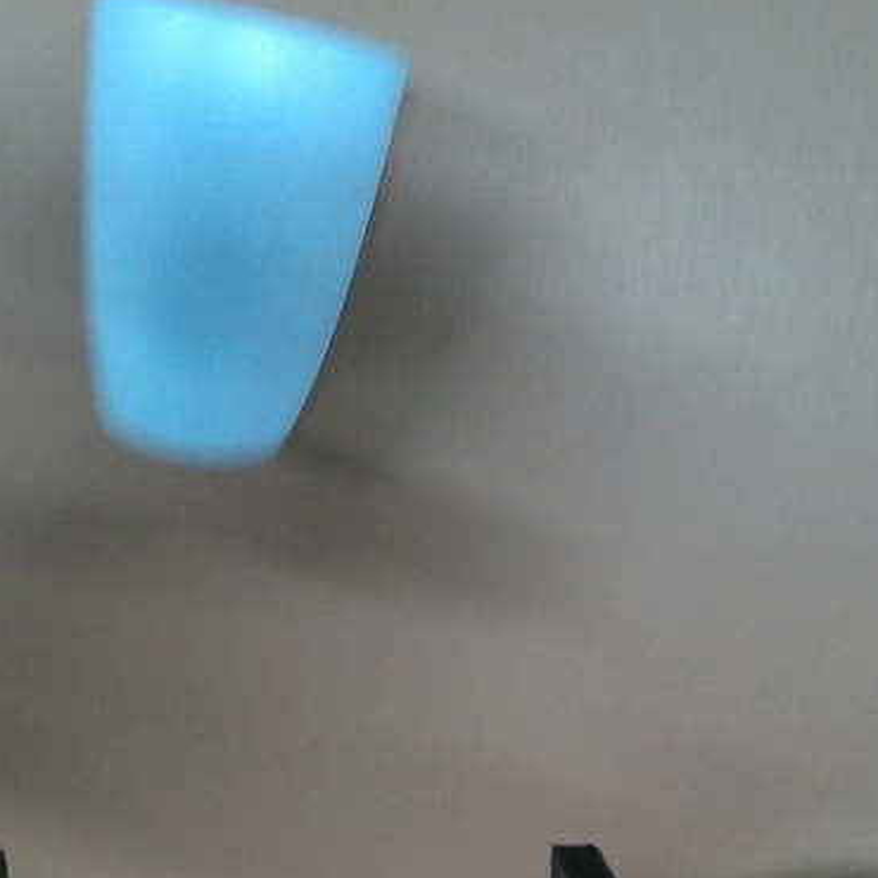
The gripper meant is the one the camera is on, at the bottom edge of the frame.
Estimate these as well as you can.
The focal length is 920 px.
The estimated depth of the small light-blue tapered plastic cup at column 238, row 122 from the camera is 201 mm.
The lateral shift required before the jaws line up with the small light-blue tapered plastic cup at column 238, row 122 is 12 mm left.
In the wrist view, the vertical jog that puts the tool tip in line with the small light-blue tapered plastic cup at column 238, row 122 is 144 mm up.
